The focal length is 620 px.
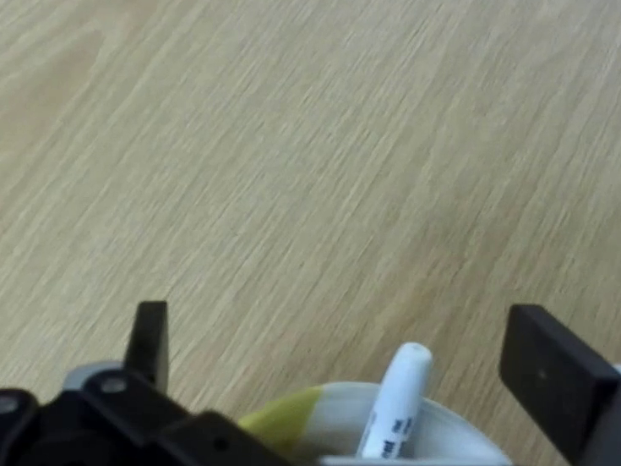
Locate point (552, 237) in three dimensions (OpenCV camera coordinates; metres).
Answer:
(0.118, 0.002, 0.325)

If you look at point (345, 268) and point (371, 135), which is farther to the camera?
point (371, 135)

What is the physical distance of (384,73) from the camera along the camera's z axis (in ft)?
1.163

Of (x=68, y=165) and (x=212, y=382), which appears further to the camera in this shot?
(x=68, y=165)

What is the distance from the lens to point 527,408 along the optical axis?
6.13 inches

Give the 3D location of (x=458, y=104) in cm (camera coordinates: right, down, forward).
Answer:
(7.9, -7.0, 35.3)

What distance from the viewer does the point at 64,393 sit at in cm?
11.5

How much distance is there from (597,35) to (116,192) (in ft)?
0.972

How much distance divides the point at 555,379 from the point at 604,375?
0.041 feet

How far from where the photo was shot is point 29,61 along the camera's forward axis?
0.318 m

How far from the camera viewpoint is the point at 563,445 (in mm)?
141

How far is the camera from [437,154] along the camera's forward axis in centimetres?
33.6

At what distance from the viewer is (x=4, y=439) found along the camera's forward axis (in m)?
0.091

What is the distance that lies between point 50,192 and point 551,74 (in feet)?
0.929

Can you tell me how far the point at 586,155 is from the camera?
0.353 meters

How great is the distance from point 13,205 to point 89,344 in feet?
0.260

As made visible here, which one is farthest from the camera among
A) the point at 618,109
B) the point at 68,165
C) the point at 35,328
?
the point at 618,109

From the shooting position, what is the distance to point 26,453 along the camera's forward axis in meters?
0.095

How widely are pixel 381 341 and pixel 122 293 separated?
0.389ft

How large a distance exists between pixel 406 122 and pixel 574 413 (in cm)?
22.6

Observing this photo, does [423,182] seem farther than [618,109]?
No

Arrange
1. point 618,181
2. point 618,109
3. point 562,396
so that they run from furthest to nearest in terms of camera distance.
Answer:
point 618,109 → point 618,181 → point 562,396

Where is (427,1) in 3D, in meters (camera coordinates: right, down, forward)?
(0.068, -0.138, 0.385)
